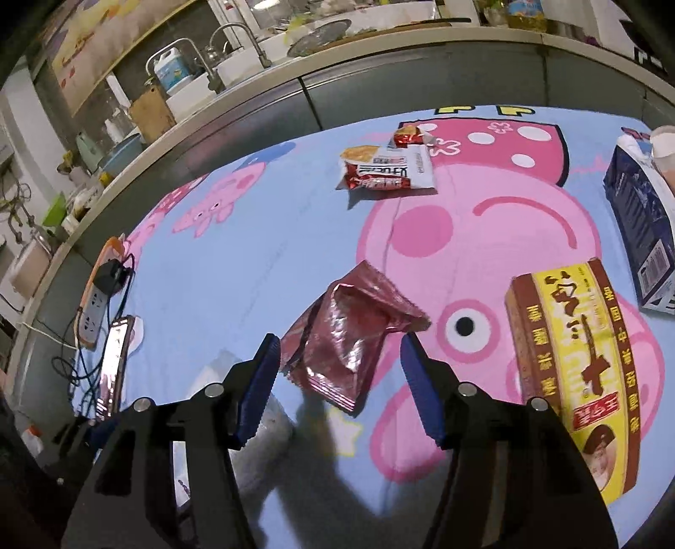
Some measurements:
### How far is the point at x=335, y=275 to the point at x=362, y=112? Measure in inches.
The point at x=335, y=275 and the point at x=362, y=112 are 22.5 inches apart.

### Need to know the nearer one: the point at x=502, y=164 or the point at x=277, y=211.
In this photo, of the point at x=502, y=164 and the point at x=277, y=211, the one closer to the camera is the point at x=502, y=164.

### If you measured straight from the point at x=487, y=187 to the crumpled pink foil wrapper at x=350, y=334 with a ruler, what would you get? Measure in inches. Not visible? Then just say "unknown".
The real-world distance between the point at x=487, y=187 and the crumpled pink foil wrapper at x=350, y=334 is approximately 6.1 inches.

